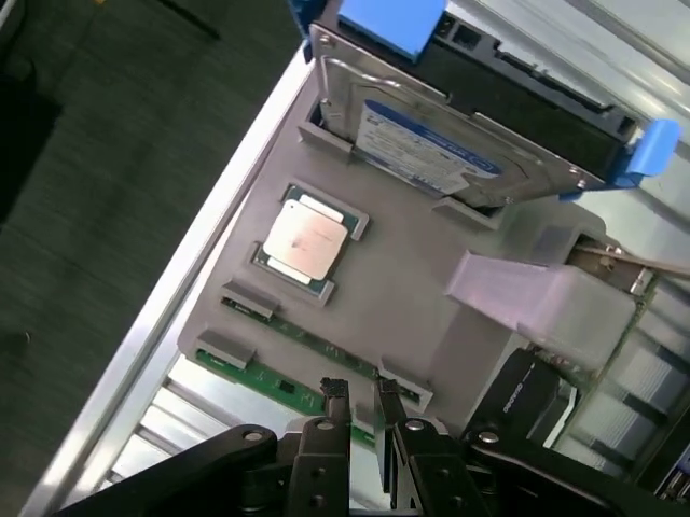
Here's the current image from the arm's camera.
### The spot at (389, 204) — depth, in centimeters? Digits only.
27.1

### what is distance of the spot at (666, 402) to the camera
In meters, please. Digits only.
0.295

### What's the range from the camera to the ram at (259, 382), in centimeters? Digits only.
26.1

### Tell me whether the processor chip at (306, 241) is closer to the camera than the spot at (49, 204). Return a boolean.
true

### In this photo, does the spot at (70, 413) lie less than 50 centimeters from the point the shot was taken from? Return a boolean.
false

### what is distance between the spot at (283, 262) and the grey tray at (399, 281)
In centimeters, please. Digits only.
7.5

